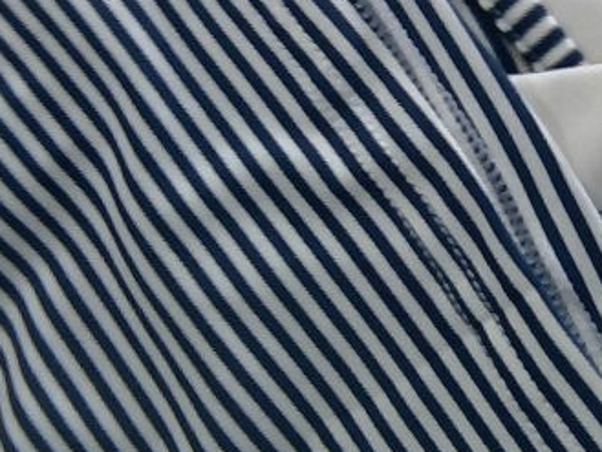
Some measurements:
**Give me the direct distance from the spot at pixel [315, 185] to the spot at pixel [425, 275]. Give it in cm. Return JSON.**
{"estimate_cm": 3.3}

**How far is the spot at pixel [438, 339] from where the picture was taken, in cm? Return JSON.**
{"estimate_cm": 19.2}

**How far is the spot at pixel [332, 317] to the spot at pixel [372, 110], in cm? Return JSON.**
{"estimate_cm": 4.9}

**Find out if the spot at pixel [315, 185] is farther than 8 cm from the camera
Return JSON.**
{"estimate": true}

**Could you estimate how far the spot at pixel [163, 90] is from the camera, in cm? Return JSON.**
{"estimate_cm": 20.9}

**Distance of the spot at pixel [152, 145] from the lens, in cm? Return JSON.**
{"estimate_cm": 20.6}

